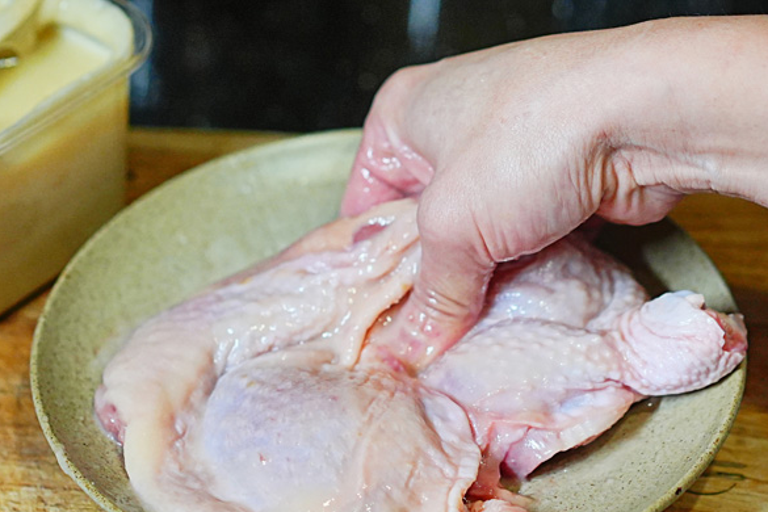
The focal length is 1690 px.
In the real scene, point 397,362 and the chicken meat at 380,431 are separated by 4.2 centimeters, point to point.
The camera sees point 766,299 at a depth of 64.6 centimeters.
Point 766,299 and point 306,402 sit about 20.7 centimeters from each other.
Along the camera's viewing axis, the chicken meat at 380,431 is 53.3 centimeters out.
